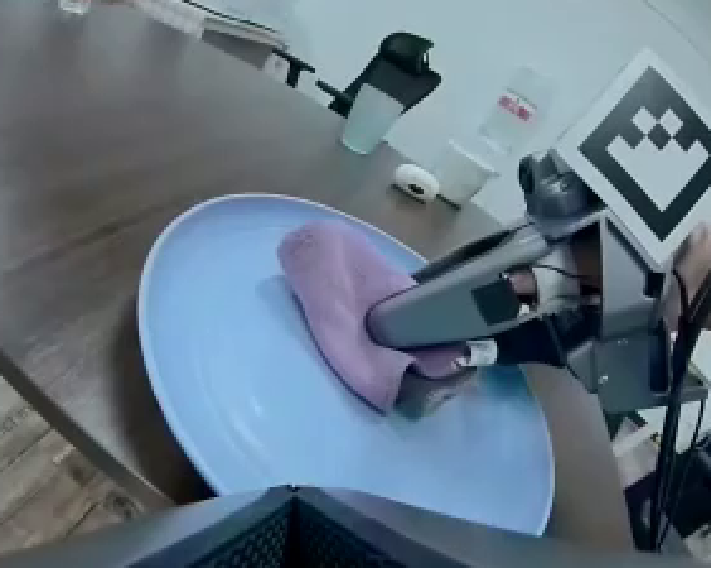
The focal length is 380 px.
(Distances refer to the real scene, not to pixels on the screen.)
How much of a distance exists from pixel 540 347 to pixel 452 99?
255.0 centimetres

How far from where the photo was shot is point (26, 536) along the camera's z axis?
0.523 meters

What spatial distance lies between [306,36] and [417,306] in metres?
2.867

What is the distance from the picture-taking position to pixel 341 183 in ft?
1.560

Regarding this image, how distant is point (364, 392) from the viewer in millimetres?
201

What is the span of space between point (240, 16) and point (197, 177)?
2213 mm

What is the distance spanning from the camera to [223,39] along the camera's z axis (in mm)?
1864

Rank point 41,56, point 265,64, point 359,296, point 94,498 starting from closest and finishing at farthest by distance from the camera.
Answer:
point 359,296, point 41,56, point 94,498, point 265,64

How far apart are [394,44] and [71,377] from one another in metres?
2.122

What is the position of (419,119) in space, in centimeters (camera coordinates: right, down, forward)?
(44.6, -109.2, 248.8)

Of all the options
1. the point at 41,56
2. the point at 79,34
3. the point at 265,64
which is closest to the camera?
the point at 41,56

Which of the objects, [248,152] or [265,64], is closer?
[248,152]

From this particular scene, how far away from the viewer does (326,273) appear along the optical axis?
8.40 inches

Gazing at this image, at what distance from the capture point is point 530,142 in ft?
7.780

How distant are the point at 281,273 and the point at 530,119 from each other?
261.3cm

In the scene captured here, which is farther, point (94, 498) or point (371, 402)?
point (94, 498)

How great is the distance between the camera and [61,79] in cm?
31.1

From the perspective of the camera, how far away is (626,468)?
1610 mm

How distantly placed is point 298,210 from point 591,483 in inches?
13.35

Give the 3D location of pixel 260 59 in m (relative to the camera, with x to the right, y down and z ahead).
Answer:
(-0.595, -1.537, 2.348)

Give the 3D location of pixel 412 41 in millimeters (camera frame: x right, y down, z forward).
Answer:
(304, -1174, 1722)

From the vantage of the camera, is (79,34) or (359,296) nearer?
(359,296)

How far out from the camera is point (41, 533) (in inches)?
21.52
